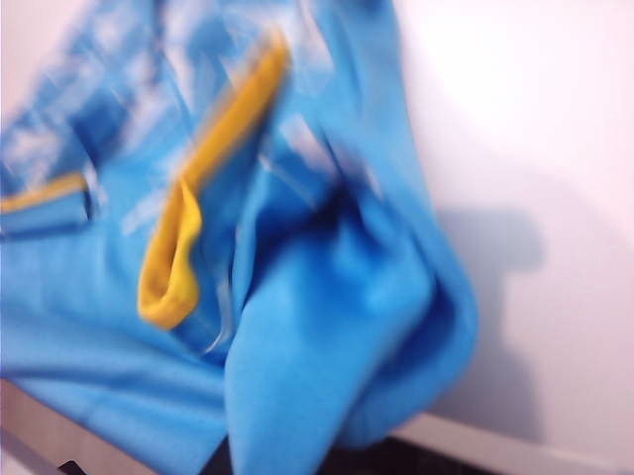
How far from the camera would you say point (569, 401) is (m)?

Roughly 0.163 m

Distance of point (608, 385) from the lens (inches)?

Roughly 6.2 in

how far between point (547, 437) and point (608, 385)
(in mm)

Roughly 29 mm

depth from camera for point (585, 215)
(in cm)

Roughly 16.7 cm

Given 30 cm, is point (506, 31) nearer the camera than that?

Yes

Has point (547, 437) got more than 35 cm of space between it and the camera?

No

